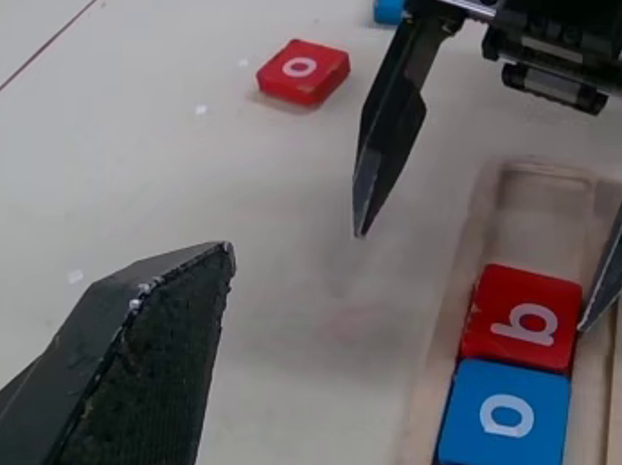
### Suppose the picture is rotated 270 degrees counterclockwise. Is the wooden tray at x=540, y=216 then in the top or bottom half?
bottom

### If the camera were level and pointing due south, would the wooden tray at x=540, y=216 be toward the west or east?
west

